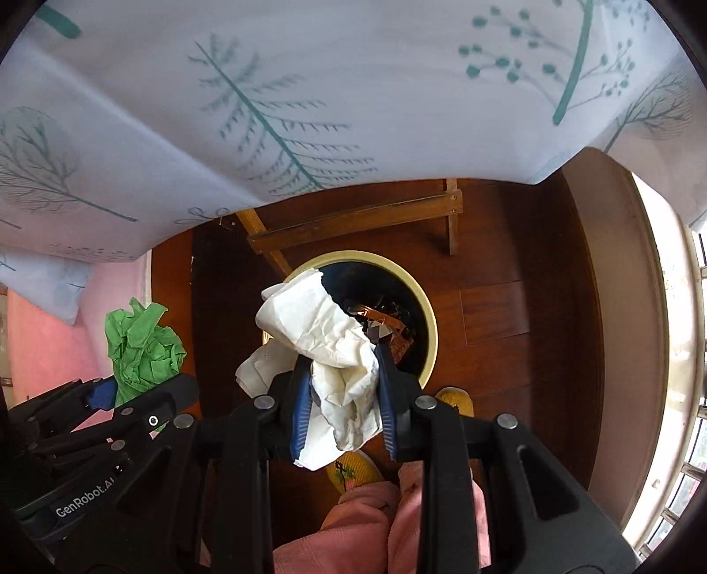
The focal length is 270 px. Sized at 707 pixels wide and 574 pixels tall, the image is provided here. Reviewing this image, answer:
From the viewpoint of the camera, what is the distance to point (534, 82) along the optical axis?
59 mm

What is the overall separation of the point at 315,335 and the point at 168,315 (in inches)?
20.16

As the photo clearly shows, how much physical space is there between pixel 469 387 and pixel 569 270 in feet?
1.245

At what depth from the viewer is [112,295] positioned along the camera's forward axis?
1.027 feet

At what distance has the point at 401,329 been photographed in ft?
1.549

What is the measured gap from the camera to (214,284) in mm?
716

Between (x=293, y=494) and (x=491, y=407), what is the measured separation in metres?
0.572

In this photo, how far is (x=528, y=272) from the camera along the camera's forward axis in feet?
1.757

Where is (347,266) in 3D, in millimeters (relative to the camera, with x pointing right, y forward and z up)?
(4, 417, 18)

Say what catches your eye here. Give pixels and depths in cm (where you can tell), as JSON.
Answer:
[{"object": "window", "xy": [690, 397]}, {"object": "crumpled white paper", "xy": [322, 322], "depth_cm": 11.1}, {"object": "green paper", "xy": [140, 344]}]

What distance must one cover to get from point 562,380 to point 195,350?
3.240 ft

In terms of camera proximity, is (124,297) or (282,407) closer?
(282,407)

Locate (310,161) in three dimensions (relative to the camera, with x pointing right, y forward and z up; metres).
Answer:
(-0.015, 0.110, 0.050)

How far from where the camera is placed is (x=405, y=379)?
9.1cm

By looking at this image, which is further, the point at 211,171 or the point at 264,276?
the point at 264,276

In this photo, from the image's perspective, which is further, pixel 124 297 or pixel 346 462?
pixel 346 462

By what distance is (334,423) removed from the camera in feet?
0.319

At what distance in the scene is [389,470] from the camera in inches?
20.78
